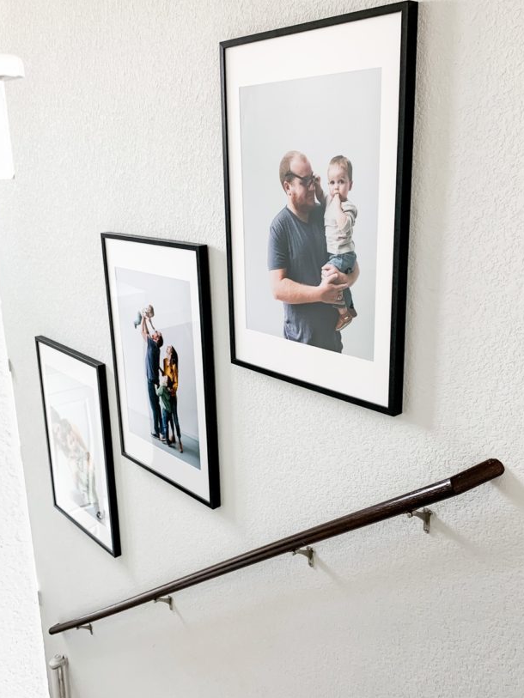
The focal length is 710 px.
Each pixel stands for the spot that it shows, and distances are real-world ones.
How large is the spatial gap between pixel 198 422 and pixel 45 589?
2.10 m

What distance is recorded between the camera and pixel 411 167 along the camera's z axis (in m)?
1.42

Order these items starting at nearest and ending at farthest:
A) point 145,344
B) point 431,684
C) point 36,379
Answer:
point 431,684, point 145,344, point 36,379

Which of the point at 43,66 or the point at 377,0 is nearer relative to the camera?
the point at 377,0

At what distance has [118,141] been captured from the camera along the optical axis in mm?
2300

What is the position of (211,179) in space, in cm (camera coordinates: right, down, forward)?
(-14, -47, 196)

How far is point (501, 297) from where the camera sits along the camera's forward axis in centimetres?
135

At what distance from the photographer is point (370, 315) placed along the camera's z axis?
157 cm

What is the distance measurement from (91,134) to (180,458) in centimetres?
115

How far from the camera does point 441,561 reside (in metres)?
1.59

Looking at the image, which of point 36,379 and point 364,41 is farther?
point 36,379

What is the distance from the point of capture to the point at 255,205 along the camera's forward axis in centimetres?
179

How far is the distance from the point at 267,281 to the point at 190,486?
85cm

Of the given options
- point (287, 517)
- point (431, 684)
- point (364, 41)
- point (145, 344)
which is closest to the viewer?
point (364, 41)

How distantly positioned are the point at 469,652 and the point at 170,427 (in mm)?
1167

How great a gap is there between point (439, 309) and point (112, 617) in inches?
91.7

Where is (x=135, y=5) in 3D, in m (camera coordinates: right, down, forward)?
(-0.38, -1.02, 2.09)

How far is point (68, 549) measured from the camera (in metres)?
3.40

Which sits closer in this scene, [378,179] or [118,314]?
[378,179]

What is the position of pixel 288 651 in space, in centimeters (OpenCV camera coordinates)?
(8, 90, 211)

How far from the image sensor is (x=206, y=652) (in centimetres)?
249

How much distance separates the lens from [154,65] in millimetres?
2070

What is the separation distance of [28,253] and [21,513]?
2.51 m
